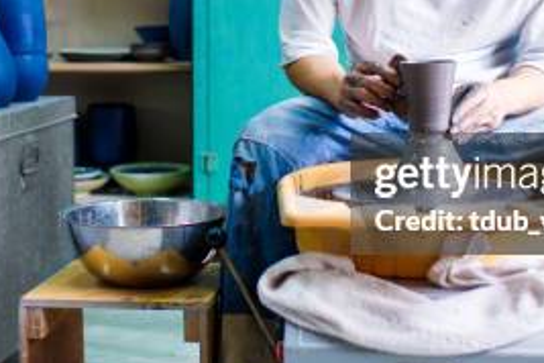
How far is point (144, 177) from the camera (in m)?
4.332
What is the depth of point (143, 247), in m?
1.985
